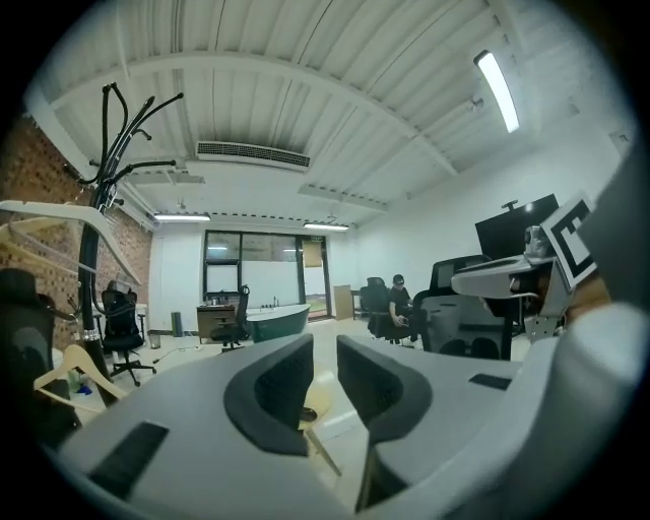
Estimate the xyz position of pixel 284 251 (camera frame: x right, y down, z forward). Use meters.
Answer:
(-1.435, -0.258, 5.305)

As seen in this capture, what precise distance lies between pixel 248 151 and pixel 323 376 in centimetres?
334.8

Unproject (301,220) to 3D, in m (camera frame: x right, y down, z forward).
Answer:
(-0.845, -1.295, 5.161)

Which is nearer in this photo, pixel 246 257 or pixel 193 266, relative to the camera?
pixel 193 266

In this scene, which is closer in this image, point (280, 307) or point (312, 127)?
point (312, 127)

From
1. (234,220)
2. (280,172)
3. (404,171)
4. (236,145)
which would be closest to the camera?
(236,145)

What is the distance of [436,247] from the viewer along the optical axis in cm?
321.3

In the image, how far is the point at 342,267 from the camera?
18.687 feet

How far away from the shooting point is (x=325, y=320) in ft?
17.32

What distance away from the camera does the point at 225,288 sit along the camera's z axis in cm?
420.1

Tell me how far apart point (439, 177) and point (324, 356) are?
15.325 feet

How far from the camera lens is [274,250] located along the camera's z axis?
5149 mm

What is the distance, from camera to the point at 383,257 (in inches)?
185.54

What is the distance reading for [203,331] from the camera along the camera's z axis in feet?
9.36

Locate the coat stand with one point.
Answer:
(88,260)

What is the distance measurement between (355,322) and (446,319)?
429.9cm

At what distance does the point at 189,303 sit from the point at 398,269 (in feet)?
19.66

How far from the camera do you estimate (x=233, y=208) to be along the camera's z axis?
384.0 centimetres
